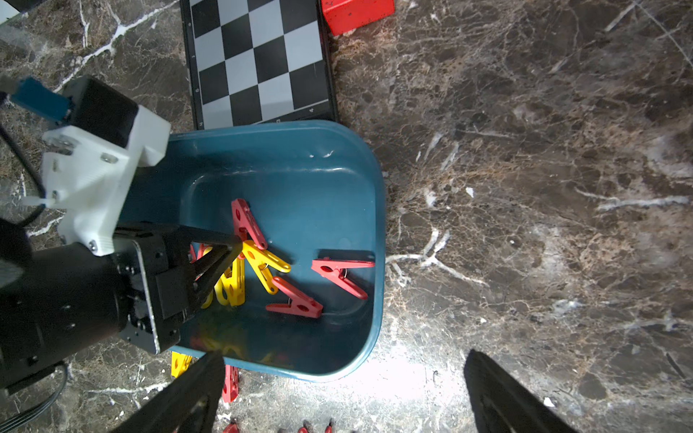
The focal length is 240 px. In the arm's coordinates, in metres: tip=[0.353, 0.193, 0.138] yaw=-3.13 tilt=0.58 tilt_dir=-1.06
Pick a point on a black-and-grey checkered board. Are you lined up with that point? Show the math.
Black-and-grey checkered board: pixel (258, 55)
Going straight down, the gripper lands at: (372, 314)
Error right in the image ≈ -0.111 m
Error up in the image ≈ 0.196 m
Image right, in the arm's axes = (cos(yaw), sin(yaw)) = (cos(-3.13), sin(-3.13)) = (-1.000, -0.012)
Image up, in the arm's axes = (-sin(yaw), cos(yaw)) = (0.012, -1.000)
Move = error right × image right + error up × image up = -0.111 × (-1.000, -0.012) + 0.196 × (0.012, -1.000) = (0.113, -0.195) m
Target = tip + move = (0.353, 0.193) + (0.113, -0.195) = (0.466, -0.002) m
Length of the move = √(0.113² + (-0.195)²) = 0.225 m
Lined up (within 0.02 m)? 0.225 ≥ 0.02, so no
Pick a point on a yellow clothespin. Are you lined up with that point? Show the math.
Yellow clothespin: pixel (261, 259)
Going straight down, the gripper lands at: (372, 314)
Error right in the image ≈ -0.117 m
Error up in the image ≈ 0.022 m
Image right, in the arm's axes = (cos(yaw), sin(yaw)) = (cos(-3.13), sin(-3.13)) = (-1.000, -0.012)
Image up, in the arm's axes = (-sin(yaw), cos(yaw)) = (0.012, -1.000)
Move = error right × image right + error up × image up = -0.117 × (-1.000, -0.012) + 0.022 × (0.012, -1.000) = (0.117, -0.021) m
Target = tip + move = (0.353, 0.193) + (0.117, -0.021) = (0.470, 0.172) m
Length of the move = √(0.117² + (-0.021)²) = 0.119 m
Lined up (within 0.02 m)? 0.119 ≥ 0.02, so no
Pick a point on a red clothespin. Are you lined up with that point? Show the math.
Red clothespin: pixel (304, 305)
Going straight down, the gripper lands at: (372, 314)
Error right in the image ≈ -0.072 m
Error up in the image ≈ -0.015 m (as if seen from straight overhead; perspective puts the point's pixel above the landing spot)
Image right, in the arm's axes = (cos(yaw), sin(yaw)) = (cos(-3.13), sin(-3.13)) = (-1.000, -0.012)
Image up, in the arm's axes = (-sin(yaw), cos(yaw)) = (0.012, -1.000)
Move = error right × image right + error up × image up = -0.072 × (-1.000, -0.012) + (-0.015) × (0.012, -1.000) = (0.072, 0.016) m
Target = tip + move = (0.353, 0.193) + (0.072, 0.016) = (0.425, 0.209) m
Length of the move = √(0.072² + 0.016²) = 0.074 m
Lined up (within 0.02 m)? 0.074 ≥ 0.02, so no
